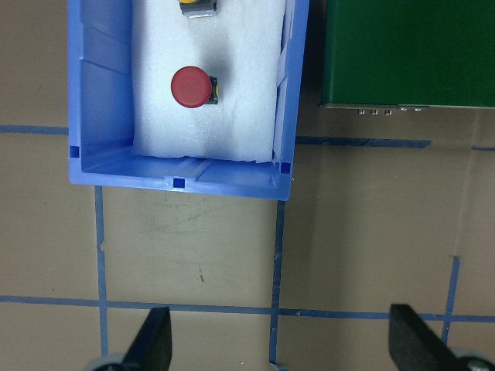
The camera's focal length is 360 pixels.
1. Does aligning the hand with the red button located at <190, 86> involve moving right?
no
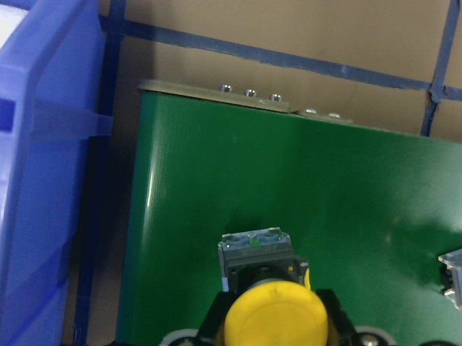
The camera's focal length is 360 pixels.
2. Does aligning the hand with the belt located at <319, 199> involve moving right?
yes
